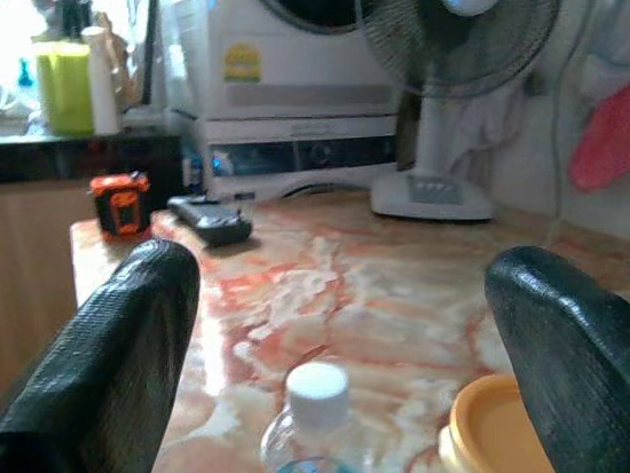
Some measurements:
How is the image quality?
Soft and grainy, with a bright window area.
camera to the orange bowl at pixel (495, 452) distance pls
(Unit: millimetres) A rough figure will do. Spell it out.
Two hundred eighty-four millimetres
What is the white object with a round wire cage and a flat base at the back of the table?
It is an electric fan.
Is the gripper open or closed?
It is open.
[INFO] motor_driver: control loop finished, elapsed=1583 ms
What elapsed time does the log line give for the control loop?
The log line gives an elapsed time of 1583 ms.
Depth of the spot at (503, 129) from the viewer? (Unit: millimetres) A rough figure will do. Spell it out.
One thousand one hundred thirty-four millimetres
